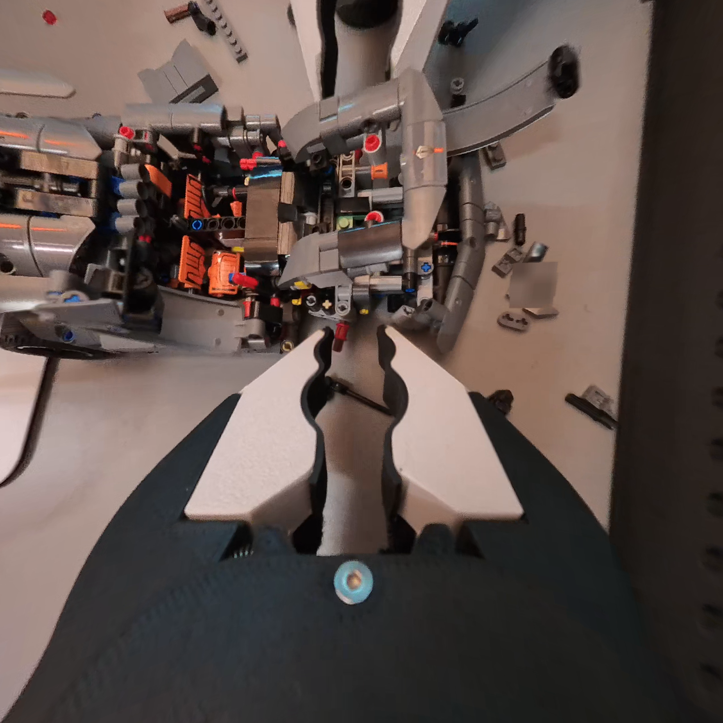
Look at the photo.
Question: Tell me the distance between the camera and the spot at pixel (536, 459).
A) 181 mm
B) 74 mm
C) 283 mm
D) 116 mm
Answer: B

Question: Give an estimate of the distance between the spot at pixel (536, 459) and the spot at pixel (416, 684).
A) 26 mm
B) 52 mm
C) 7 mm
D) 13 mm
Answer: B

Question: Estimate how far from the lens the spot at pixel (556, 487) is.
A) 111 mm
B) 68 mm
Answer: B

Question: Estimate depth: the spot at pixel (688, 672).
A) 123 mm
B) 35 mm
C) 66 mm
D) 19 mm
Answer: A

